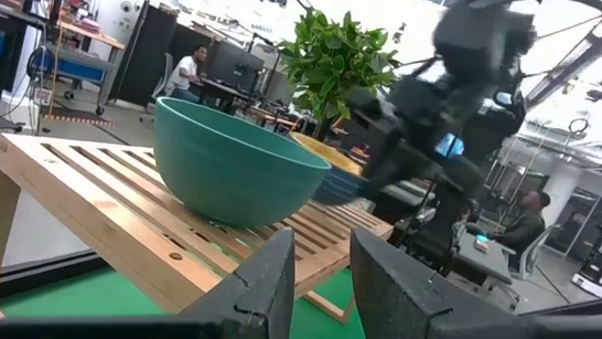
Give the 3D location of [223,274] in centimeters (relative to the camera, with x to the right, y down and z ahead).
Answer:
(-4.7, 6.3, 21.2)

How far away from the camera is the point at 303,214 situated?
1.307 feet

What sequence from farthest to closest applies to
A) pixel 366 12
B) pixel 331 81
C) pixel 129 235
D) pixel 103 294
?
pixel 366 12, pixel 331 81, pixel 103 294, pixel 129 235

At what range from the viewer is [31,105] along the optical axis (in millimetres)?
2962

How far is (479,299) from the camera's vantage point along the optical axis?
0.064m

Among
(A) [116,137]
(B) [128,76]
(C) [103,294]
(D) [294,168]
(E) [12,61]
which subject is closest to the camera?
(D) [294,168]

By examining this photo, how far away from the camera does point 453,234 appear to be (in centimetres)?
70.8

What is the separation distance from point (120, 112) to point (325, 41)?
5.151 meters

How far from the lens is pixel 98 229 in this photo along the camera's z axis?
22.0cm

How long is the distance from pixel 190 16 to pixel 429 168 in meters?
5.796

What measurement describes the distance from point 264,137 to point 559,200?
5381 mm

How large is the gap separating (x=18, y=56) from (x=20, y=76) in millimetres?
180

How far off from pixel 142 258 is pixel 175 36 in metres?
5.931

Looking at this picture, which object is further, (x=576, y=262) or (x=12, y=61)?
(x=576, y=262)

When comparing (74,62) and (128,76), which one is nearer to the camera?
(74,62)

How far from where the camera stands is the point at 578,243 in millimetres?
4668

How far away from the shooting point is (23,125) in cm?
289.3

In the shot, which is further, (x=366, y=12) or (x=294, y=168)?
(x=366, y=12)

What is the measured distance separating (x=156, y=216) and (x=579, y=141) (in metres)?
5.428

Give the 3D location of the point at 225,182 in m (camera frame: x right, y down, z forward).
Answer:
(-0.050, 0.009, 0.233)

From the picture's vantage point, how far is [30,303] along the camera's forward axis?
1.120 feet

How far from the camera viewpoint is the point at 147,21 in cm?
513.1

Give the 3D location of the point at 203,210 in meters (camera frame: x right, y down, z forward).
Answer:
(-0.072, 0.030, 0.258)
